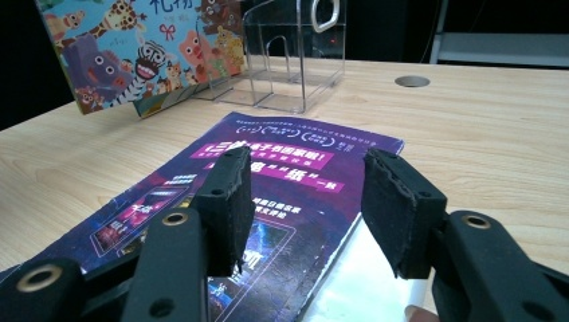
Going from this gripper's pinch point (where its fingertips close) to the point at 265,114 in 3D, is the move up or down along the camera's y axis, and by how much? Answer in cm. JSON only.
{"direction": "up", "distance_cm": 7.3}

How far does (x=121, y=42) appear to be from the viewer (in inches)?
14.73

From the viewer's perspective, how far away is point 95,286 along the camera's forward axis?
0.07 metres

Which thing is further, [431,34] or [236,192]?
[431,34]

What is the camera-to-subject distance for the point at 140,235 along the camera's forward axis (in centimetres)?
18.7

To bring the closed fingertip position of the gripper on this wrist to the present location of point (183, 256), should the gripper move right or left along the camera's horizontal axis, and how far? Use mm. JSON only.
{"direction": "left", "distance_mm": 29}

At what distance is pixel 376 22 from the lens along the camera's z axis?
65.29 inches

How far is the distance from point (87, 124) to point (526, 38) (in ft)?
6.26

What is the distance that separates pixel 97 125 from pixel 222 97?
0.19 m

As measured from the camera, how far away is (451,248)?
6.5cm

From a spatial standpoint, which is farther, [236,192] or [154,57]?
[154,57]

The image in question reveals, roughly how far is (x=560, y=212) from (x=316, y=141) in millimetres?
187

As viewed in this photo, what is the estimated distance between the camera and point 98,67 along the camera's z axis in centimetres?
36.3

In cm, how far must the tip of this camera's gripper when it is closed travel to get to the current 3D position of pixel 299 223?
6.3

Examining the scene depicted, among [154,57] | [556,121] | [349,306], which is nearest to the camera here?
[349,306]

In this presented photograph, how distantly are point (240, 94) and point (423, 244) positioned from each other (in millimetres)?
418

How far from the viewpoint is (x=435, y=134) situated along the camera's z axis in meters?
0.31

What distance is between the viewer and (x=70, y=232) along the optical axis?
211 millimetres

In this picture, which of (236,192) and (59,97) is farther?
(59,97)

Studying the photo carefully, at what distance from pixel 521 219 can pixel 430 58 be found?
1747 millimetres

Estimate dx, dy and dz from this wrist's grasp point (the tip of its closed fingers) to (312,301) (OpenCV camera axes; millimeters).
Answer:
(5, 57, 24)

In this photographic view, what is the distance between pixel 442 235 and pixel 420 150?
244 millimetres

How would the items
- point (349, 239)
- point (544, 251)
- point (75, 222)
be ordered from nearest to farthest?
point (349, 239), point (544, 251), point (75, 222)

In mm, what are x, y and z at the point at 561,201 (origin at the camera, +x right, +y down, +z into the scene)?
(212, 30, 221)

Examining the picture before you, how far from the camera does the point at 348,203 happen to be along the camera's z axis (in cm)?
17.8

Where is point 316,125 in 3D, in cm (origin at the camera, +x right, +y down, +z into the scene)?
(3.0, -3.3, 26.1)

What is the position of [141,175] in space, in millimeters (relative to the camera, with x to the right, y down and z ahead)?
(-153, 14, 314)
